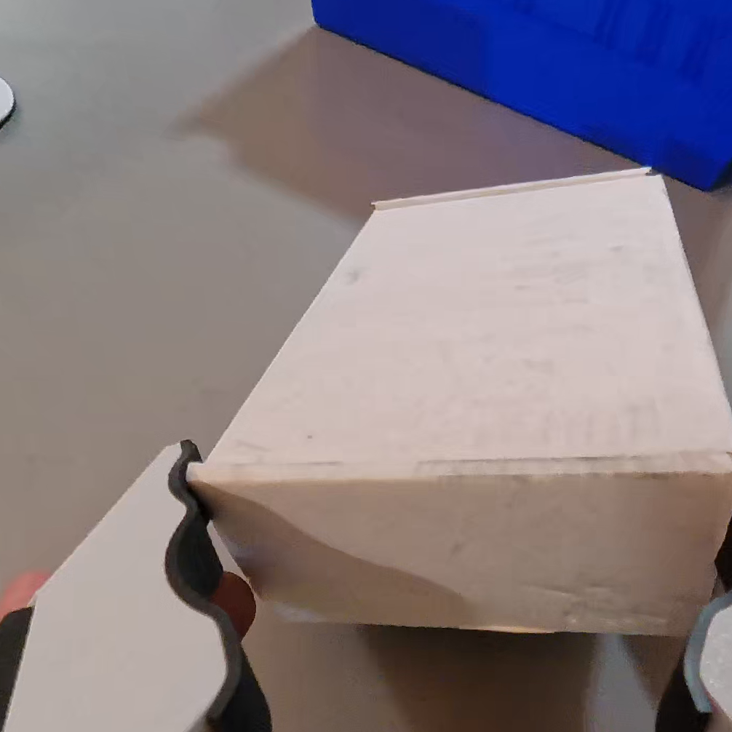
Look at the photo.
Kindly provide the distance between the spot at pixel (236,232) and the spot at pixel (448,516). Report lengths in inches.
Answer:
roughly 8.9 inches
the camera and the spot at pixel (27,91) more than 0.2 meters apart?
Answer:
Yes
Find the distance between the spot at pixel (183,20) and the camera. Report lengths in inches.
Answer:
About 16.6 inches from the camera.
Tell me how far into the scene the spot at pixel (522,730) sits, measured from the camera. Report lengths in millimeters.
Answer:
The camera is 160 millimeters from the spot at pixel (522,730).
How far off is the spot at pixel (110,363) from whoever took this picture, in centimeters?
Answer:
Depth: 25.5 centimeters.
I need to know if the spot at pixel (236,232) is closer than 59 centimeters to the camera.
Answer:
Yes
